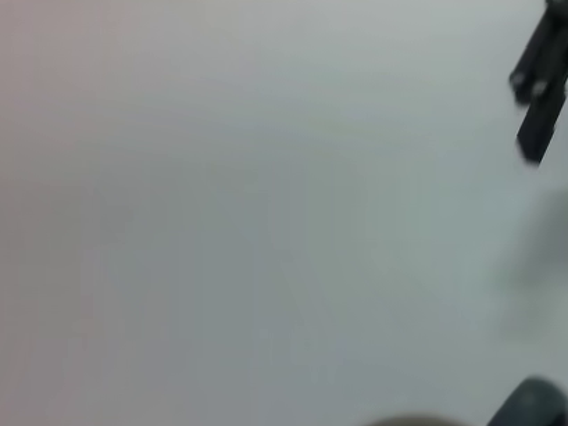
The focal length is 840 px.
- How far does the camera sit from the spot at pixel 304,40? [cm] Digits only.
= 51.4
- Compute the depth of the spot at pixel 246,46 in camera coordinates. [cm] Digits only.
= 52.1
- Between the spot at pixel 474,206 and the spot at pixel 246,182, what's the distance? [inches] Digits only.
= 4.8
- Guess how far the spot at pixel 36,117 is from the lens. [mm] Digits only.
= 521
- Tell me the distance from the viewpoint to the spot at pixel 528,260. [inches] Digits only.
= 15.7
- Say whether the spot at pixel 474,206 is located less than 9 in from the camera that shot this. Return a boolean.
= false
